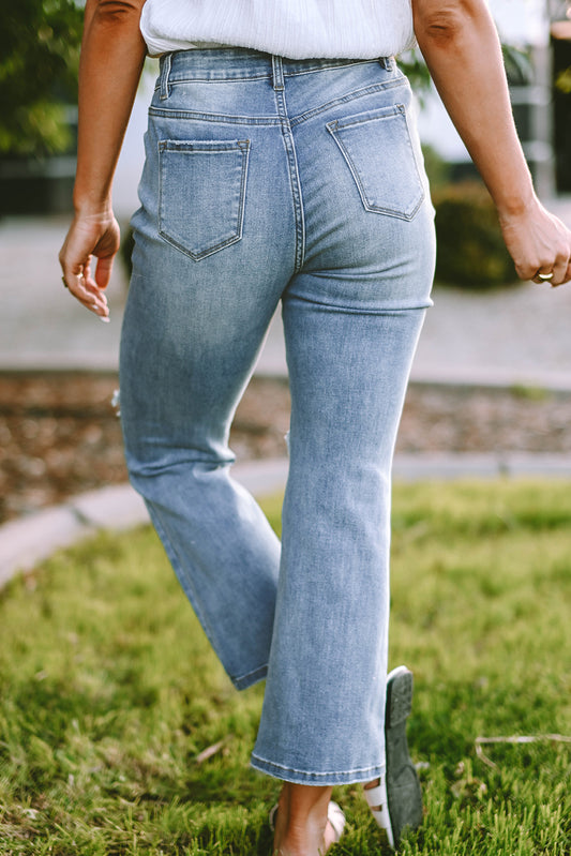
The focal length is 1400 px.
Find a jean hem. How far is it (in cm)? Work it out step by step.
Position in the image: (316, 776)
Endpoints: (250, 765), (382, 775)
Span in the image = sqrt((382 - 250)^2 + (775 - 765)^2) = 132 px
Real span: about 17.6 cm
Distance = focal length * real span / span in the image = 1400 * 17.6 / 132 = 186.7 cm
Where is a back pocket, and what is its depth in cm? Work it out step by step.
Position in the image: (201, 194)
Endpoints: (196, 260), (207, 140)
Span in the image = sqrt((207 - 196)^2 + (260 - 140)^2) = 121 px
Real span: about 15.1 cm
Distance = focal length * real span / span in the image = 1400 * 15.1 / 121 = 174.7 cm
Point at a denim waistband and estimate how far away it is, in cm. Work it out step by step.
Position in the image: (244, 64)
Endpoints: (161, 66), (392, 64)
Span in the image = sqrt((392 - 161)^2 + (66 - 64)^2) = 231 px
Real span: about 28.8 cm
Distance = focal length * real span / span in the image = 1400 * 28.8 / 231 = 174.5 cm
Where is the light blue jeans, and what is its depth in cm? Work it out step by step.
Position in the image: (351, 354)
Endpoints: (260, 54), (303, 782)
Span in the image = sqrt((303 - 260)^2 + (782 - 54)^2) = 729 px
Real span: about 95.1 cm
Distance = focal length * real span / span in the image = 1400 * 95.1 / 729 = 182.6 cm
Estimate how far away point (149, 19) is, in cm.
173.3
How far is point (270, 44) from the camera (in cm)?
170.7
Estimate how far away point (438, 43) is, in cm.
173.0
